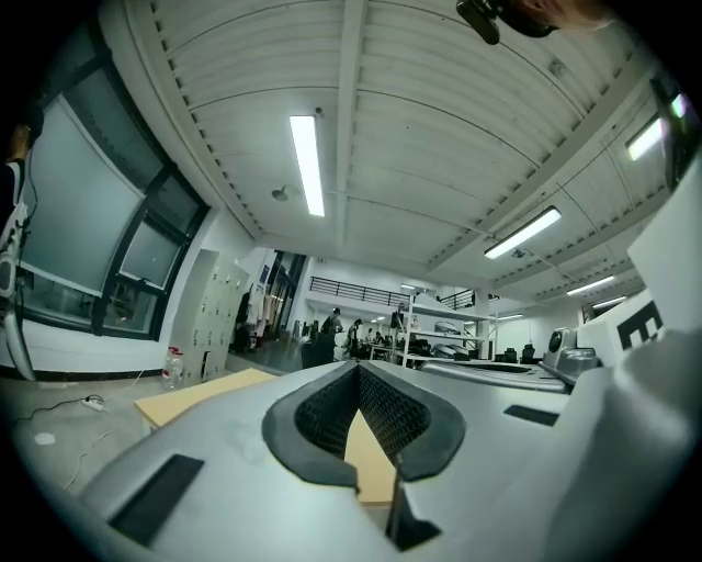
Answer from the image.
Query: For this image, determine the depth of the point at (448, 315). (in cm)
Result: 282.3 cm
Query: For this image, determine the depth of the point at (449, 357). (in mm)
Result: 2465 mm
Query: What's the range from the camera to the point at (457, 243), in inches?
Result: 93.2 in
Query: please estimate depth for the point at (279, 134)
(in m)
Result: 1.272 m
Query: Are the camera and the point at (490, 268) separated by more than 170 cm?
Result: Yes
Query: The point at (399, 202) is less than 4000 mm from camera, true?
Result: Yes
